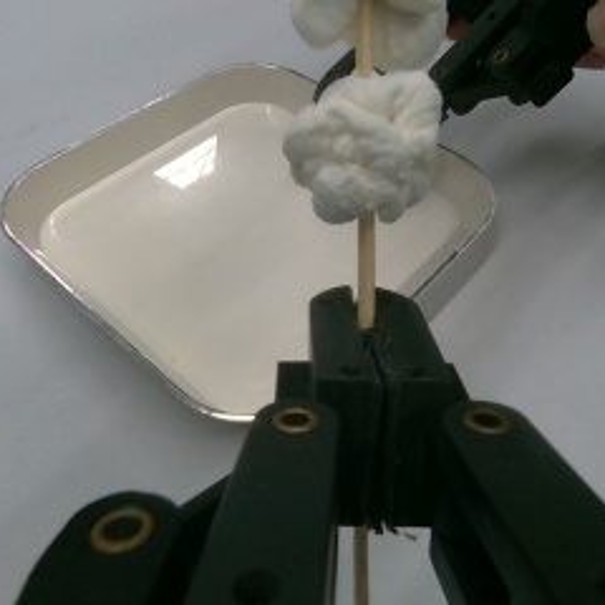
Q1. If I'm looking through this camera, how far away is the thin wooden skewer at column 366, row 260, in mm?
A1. Approximately 97 millimetres.

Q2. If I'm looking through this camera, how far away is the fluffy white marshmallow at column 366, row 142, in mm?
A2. Approximately 86 millimetres.

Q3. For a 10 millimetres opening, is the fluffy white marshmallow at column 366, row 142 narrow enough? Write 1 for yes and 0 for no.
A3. 0

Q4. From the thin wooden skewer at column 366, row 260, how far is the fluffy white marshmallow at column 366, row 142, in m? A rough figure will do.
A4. Approximately 0.02 metres.

